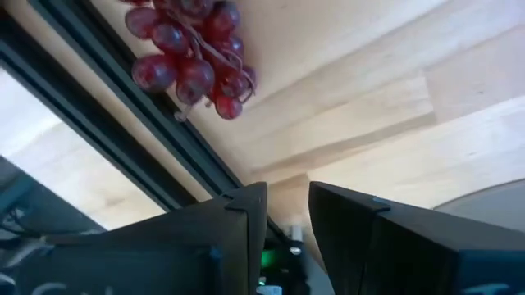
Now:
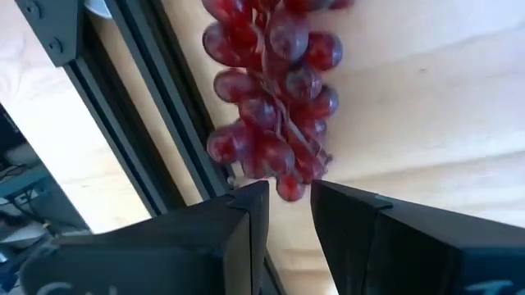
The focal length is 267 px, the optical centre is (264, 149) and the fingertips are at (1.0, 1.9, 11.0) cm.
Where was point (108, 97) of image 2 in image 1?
[39, 69]
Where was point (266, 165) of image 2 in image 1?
[191, 84]
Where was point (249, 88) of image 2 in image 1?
[157, 19]
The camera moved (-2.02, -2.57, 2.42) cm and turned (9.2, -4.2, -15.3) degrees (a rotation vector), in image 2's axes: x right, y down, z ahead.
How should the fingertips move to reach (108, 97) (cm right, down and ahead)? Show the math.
In image 1: (39, 69)
Lens distortion: small, but the parallax is too slight for a reliable depth
Depth ≈ 16.9 cm
Right of the camera ≈ -10.0 cm
Down from the camera ≈ -3.4 cm
From the fingertips = (right, down, depth) − fingertips = (-10.0, -3.4, 16.9) − (1.0, 1.9, 11.0) = (-11.0, -5.3, 5.9) cm
Between the fingers? no
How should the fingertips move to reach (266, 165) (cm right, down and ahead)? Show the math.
In image 1: (191, 84)
Lens distortion: small
With the camera's turn undone = (191, 84) rotated by (-9.2, 4.2, 15.3) degrees = (227, 115)
Parallax in y = 115 − 165 = -50 px
Pixels from centre = 115 − 149 = -34 px
Depth = (focal length × move down − pixels from centre × move ahead) ÷ parallax = (267 × (-2.57) − (-34) × 2.42) ÷ (-50) = (-686.19 − (-82.28)) ÷ (-50) = -603.91 ÷ (-50) = 12.1 cm
Right of the camera = (x − centre x) × depth ÷ focal length = (266 − 264) × 12.1 ÷ 267 = 0.1 cm
Down from the camera = (y − centre y) × depth ÷ focal length = (165 − 149) × 12.1 ÷ 267 = 0.7 cm
From the fingertips = (right, down, depth) − fingertips = (0.1, 0.7, 12.1) − (1.0, 1.9, 11.0) = (-0.9, -1.2, 1.1) cm
Between the fingers? maybe
